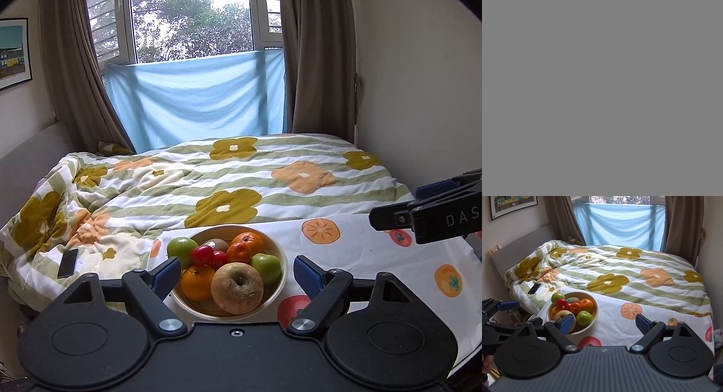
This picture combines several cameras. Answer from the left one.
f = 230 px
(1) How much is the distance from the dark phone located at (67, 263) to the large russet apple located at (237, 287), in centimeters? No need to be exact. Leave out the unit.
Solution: 73
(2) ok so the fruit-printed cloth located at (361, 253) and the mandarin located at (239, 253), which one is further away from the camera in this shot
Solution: fruit-printed cloth
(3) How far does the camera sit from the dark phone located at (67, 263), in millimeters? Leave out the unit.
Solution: 636
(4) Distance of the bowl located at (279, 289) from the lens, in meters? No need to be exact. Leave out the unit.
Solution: 0.31
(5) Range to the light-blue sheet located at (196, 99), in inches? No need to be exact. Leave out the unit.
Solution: 58
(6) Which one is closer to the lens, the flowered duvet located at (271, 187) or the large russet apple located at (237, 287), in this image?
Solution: large russet apple
